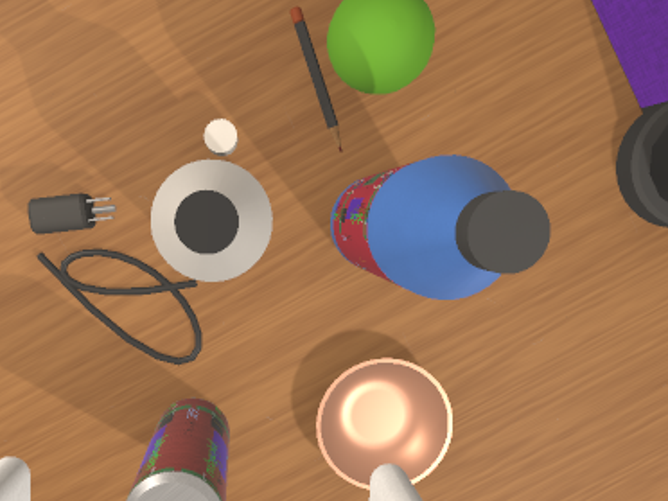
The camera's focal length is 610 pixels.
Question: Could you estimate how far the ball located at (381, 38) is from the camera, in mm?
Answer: 367mm

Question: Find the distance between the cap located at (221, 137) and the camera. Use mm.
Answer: 395mm

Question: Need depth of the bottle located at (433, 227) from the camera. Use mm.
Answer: 256mm

